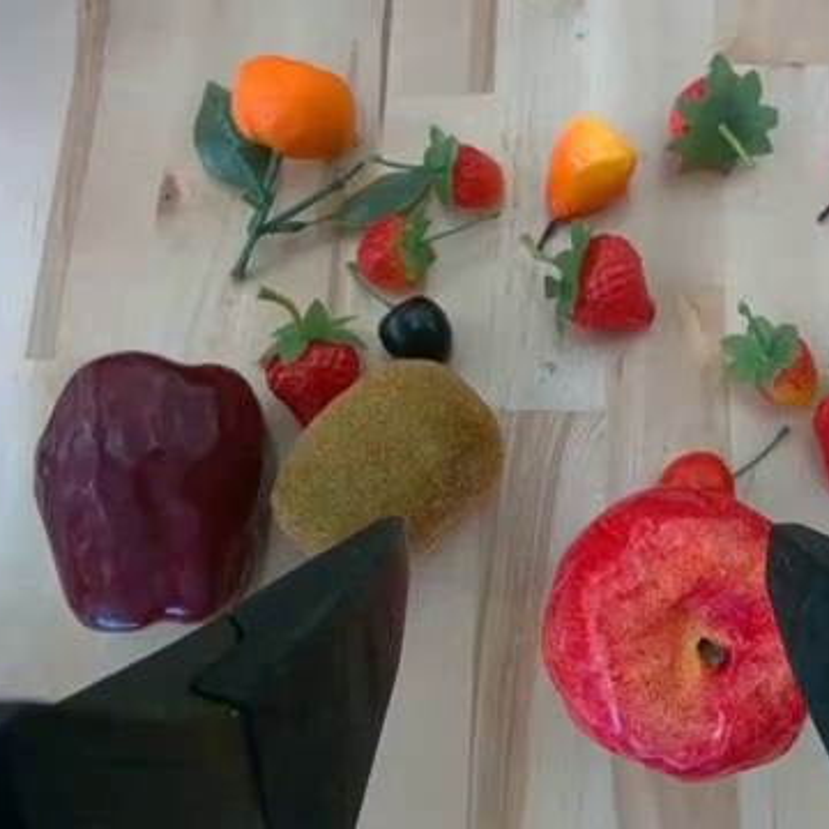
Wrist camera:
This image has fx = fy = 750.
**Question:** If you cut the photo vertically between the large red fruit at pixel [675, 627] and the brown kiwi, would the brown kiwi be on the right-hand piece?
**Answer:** no

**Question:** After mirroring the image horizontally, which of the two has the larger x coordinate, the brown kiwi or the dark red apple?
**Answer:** the dark red apple

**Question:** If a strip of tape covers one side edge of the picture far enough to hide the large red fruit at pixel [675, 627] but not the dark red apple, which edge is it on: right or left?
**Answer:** right

